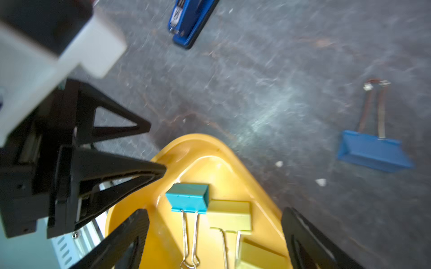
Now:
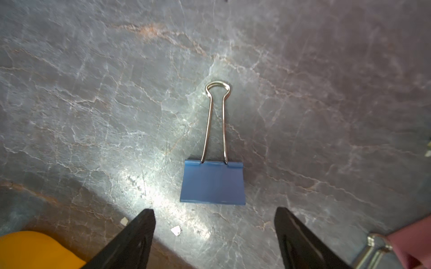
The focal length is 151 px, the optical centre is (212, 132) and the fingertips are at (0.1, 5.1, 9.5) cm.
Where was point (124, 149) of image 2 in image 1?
[289, 113]
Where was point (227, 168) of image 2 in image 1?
[383, 142]
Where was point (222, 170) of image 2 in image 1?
[379, 142]
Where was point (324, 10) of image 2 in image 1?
out of view
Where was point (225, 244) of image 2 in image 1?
[366, 207]
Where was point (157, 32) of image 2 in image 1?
[327, 43]
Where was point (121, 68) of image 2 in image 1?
[297, 63]
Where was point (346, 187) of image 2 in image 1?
out of view
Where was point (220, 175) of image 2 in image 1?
[378, 143]
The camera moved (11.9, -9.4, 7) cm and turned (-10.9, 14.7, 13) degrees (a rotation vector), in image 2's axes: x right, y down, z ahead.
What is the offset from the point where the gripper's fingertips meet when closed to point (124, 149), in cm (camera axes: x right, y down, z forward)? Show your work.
Same point in image 1: (289, 113)
Lens distortion: small
With the camera's turn undone = (289, 113) rotated by (10.9, -14.7, -13) degrees = (239, 74)
Disparity in x = 239 - 124 = 115 px
Pixels from centre = 239 - 212 = 27 px
Depth = (focal length × move right - pixels from centre × move ahead) / disparity = (151 × 11.9 - 27 × 7) / 115 = (1796.9 - 189) / 115 = 1607.9 / 115 = 14.0 cm
Right of the camera = (x - centre x) × depth / focal length = (124 - 212) × 14.0 / 151 = -8.2 cm
Down from the camera = (y - centre y) × depth / focal length = (149 - 132) × 14.0 / 151 = 1.6 cm
From the fingertips = (right, down, depth) - fingertips = (-8.2, 1.6, 14.0) - (0.1, 5.1, 9.5) = (-8.3, -3.5, 4.5) cm
Between the fingers? no
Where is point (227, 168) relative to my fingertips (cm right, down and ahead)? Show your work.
Same point in image 1: (383, 142)
Lens distortion: small
With the camera's turn undone = (383, 142) rotated by (10.9, -14.7, -13) degrees = (312, 86)
Disparity in x = 312 - 227 = 85 px
Pixels from centre = 312 - 212 = 100 px
Depth = (focal length × move right - pixels from centre × move ahead) / disparity = (151 × 11.9 - 100 × 7) / 85 = (1796.9 - 700) / 85 = 1096.9 / 85 = 12.9 cm
Right of the camera ≈ 1.3 cm
Down from the camera ≈ 2.8 cm
From the fingertips = (right, down, depth) - fingertips = (1.3, 2.8, 12.9) - (0.1, 5.1, 9.5) = (1.2, -2.3, 3.4) cm
Between the fingers? no
